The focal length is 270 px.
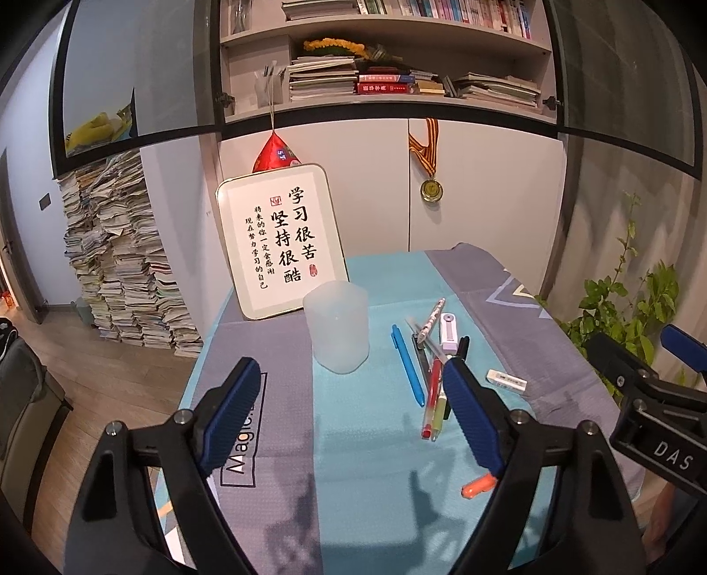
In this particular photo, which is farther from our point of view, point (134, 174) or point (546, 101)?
point (134, 174)

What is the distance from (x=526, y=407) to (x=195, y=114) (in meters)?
0.882

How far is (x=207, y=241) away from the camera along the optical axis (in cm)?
69.7

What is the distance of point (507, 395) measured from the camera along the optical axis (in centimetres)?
27.6

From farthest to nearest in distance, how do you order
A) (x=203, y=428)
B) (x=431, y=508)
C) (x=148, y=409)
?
1. (x=148, y=409)
2. (x=431, y=508)
3. (x=203, y=428)

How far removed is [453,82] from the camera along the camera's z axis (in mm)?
670

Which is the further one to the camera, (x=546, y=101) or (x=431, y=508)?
(x=546, y=101)

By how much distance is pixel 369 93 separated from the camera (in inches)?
22.25

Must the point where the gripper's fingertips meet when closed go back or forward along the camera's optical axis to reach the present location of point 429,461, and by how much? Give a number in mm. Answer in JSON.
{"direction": "forward", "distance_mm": 93}

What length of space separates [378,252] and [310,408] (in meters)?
0.570

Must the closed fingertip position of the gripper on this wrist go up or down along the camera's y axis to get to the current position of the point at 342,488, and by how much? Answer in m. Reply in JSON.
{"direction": "down", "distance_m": 0.154}

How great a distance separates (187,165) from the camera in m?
0.573

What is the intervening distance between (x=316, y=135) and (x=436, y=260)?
431mm

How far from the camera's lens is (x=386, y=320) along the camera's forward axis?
0.417m

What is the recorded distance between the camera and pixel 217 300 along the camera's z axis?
813mm

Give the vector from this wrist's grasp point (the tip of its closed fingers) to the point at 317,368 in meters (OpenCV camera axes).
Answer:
(-0.048, 0.070, 0.214)

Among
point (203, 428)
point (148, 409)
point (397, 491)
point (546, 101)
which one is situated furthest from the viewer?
point (148, 409)

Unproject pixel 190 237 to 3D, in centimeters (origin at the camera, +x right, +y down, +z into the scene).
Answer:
(-48.8, -15.1, 69.0)

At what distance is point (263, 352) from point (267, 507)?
0.223 meters

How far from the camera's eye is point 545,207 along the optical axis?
2.267 feet

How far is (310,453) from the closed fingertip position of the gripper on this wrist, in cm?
17.9

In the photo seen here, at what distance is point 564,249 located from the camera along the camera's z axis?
0.770 m

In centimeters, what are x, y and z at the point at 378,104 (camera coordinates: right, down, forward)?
(6.2, -47.6, 58.3)

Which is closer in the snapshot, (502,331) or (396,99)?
(502,331)

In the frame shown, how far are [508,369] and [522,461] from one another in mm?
312

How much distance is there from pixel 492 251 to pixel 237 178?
2.449ft

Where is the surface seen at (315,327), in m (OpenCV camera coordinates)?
(-0.045, 0.044, 0.302)
